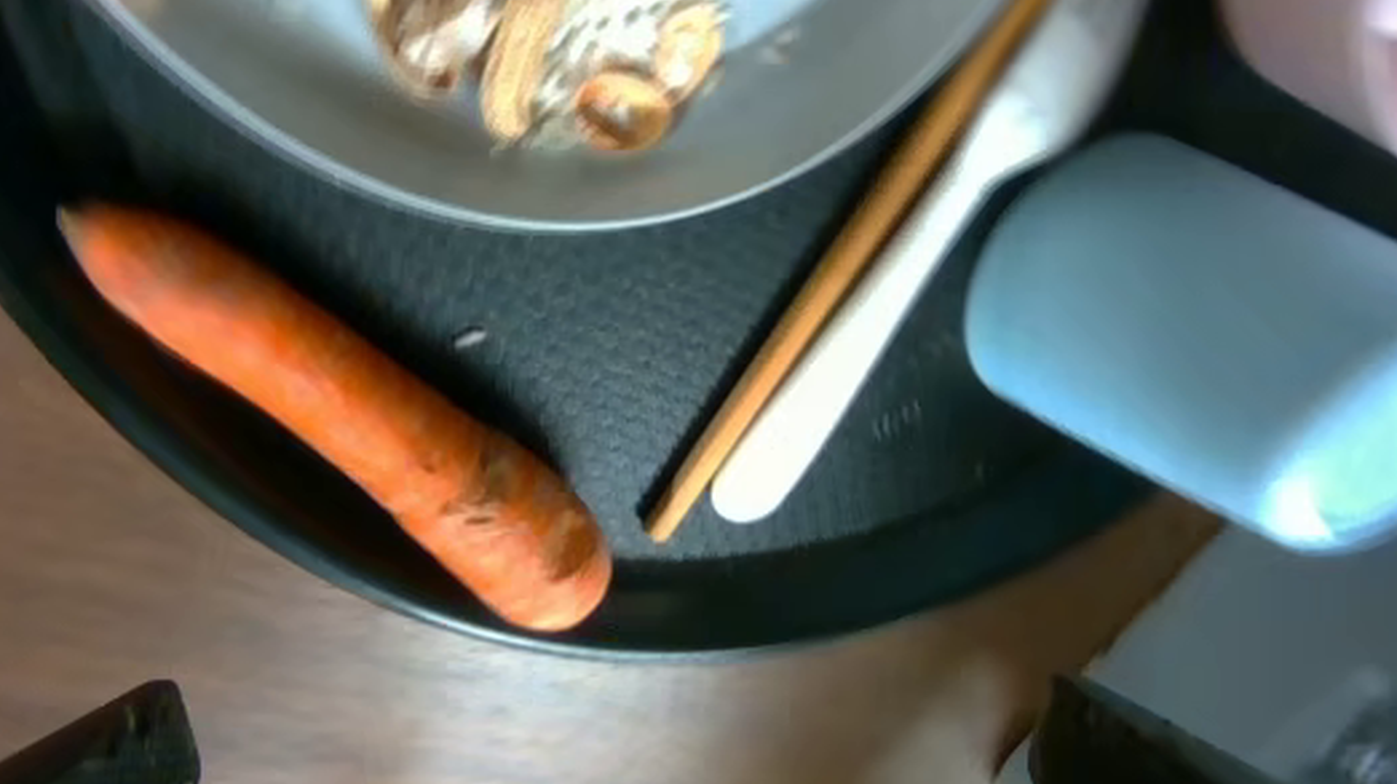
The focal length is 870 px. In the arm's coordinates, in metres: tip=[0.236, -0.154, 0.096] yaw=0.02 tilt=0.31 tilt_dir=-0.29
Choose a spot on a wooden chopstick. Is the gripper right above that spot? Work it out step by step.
Wooden chopstick: at (929, 140)
Going straight down, the gripper lands at: (467, 314)
Error right in the picture ≈ 0.106 m
Error up in the picture ≈ 0.031 m
Picture right, in the arm's axes = (cos(yaw), sin(yaw)) = (cos(0.02), sin(0.02)) = (1.000, 0.020)
Picture up, in the arm's axes = (-sin(yaw), cos(yaw)) = (-0.020, 1.000)
Move = error right × picture right + error up × picture up = 0.106 × (1.000, 0.020) + 0.031 × (-0.020, 1.000) = (0.105, 0.033) m
Goal = tip + move = (0.236, -0.154) + (0.105, 0.033) = (0.341, -0.121) m
Length of the move = √(0.105² + 0.033²) = 0.110 m
Lined up (within 0.02 m)? 0.110 ≥ 0.02, so no
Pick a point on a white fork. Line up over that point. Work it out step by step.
White fork: at (1042, 105)
Going straight down, the gripper lands at: (467, 314)
Error right in the picture ≈ 0.130 m
Error up in the picture ≈ 0.038 m
Picture right, in the arm's axes = (cos(yaw), sin(yaw)) = (cos(0.02), sin(0.02)) = (1.000, 0.020)
Picture up, in the arm's axes = (-sin(yaw), cos(yaw)) = (-0.020, 1.000)
Move = error right × picture right + error up × picture up = 0.130 × (1.000, 0.020) + 0.038 × (-0.020, 1.000) = (0.129, 0.041) m
Goal = tip + move = (0.236, -0.154) + (0.129, 0.041) = (0.365, -0.113) m
Length of the move = √(0.129² + 0.041²) = 0.135 m
Lined up already (within 0.02 m)? 0.135 ≥ 0.02, so no
